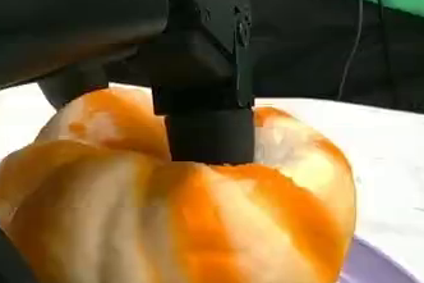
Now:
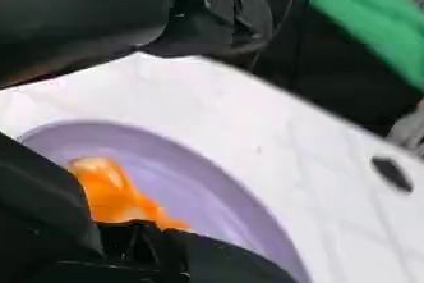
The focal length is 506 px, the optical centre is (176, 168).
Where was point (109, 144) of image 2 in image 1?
hidden
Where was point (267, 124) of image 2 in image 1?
[365, 148]
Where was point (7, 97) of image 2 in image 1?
hidden
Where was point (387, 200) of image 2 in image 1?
out of view
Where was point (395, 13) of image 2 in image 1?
out of view
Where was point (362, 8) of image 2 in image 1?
out of view
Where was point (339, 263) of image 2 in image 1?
out of view
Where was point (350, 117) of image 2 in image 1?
out of view
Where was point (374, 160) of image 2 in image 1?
out of view
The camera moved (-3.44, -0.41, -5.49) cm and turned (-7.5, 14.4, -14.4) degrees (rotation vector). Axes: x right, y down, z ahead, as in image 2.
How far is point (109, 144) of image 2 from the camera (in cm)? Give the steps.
In image 1: hidden, so can't triangulate
Depth: about 32.5 cm
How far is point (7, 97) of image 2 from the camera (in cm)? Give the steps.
In image 1: hidden, so can't triangulate
Depth: about 34.4 cm
